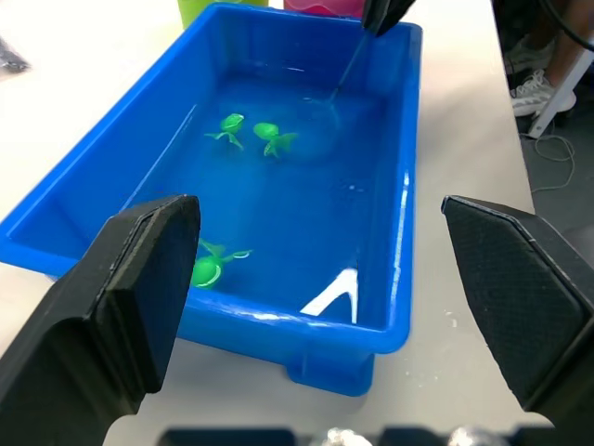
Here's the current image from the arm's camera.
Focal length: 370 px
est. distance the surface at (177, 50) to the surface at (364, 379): 25.8cm
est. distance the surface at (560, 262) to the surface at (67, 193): 22.2cm
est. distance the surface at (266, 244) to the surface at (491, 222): 17.9cm
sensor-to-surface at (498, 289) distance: 7.4cm
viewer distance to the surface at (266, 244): 24.5cm
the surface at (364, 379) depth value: 19.6cm
